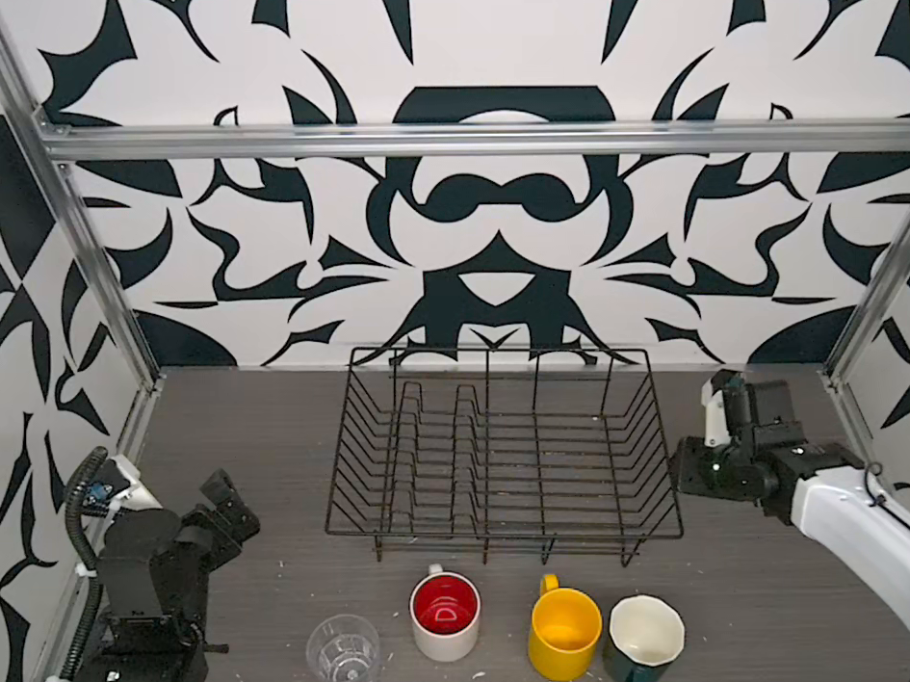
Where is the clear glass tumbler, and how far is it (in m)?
(343, 654), 0.910 m
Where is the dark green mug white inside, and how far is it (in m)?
(643, 630), 0.859 m
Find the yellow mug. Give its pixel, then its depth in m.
(565, 627), 0.914 m
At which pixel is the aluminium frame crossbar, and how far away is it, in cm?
(53, 142), 94.8 cm
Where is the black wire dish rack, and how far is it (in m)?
(485, 446), 1.103 m
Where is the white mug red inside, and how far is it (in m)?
(444, 607), 0.937 m
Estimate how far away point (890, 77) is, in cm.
91.1
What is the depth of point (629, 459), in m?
1.083
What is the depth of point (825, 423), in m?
1.212
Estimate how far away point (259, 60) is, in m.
0.887
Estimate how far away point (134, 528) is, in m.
0.564
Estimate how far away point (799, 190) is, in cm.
103.5
